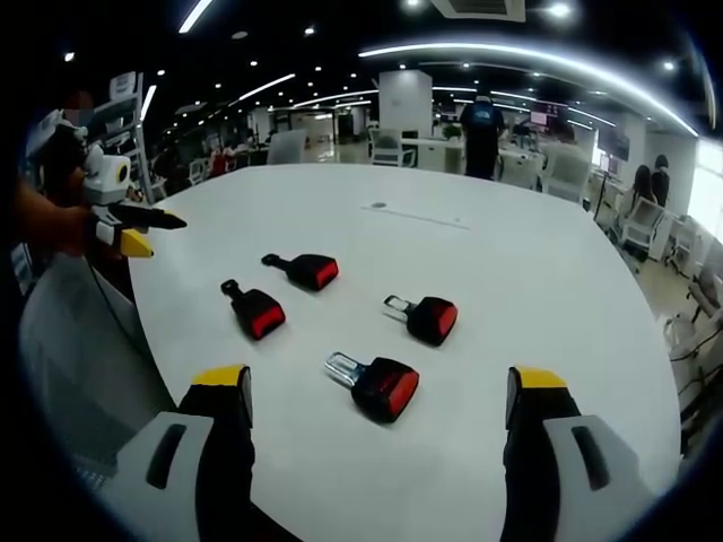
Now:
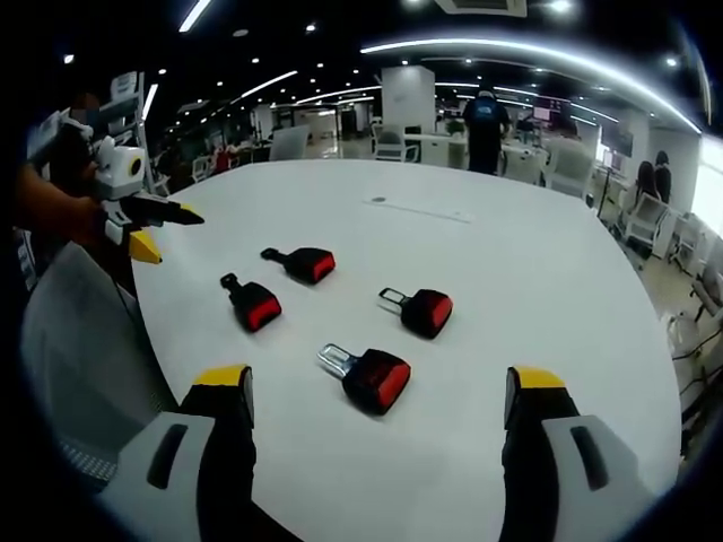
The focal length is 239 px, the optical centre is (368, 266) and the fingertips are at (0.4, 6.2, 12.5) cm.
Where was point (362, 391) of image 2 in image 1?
[372, 399]
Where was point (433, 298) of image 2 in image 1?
[438, 306]
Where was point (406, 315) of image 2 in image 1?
[412, 323]
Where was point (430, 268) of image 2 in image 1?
[432, 273]
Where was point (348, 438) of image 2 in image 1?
[358, 447]
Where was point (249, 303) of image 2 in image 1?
[252, 310]
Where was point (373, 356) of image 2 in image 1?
[381, 364]
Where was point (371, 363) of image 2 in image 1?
[379, 371]
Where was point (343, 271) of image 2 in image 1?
[347, 277]
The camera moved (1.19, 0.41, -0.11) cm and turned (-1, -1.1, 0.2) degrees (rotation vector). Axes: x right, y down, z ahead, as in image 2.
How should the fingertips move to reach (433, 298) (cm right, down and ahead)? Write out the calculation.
Same point in image 1: (438, 306)
Lens distortion: too large to triangulate
Depth ~ 26.2 cm
Right of the camera ~ 7.3 cm
Down from the camera ~ 3.7 cm
Offset = (right, down, depth) - fingertips = (7.3, 3.7, 26.2) - (0.4, 6.2, 12.5) = (6.9, -2.5, 13.7) cm
If I closed now, would that point be between the fingertips? no
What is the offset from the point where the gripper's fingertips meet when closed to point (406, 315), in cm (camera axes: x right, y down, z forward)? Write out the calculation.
Same point in image 1: (412, 323)
Lens distortion: too large to triangulate
Depth ~ 26.1 cm
Right of the camera ~ 4.2 cm
Down from the camera ~ 5.5 cm
Offset = (right, down, depth) - fingertips = (4.2, 5.5, 26.1) - (0.4, 6.2, 12.5) = (3.8, -0.7, 13.6) cm
If I closed now, would that point be between the fingertips? no
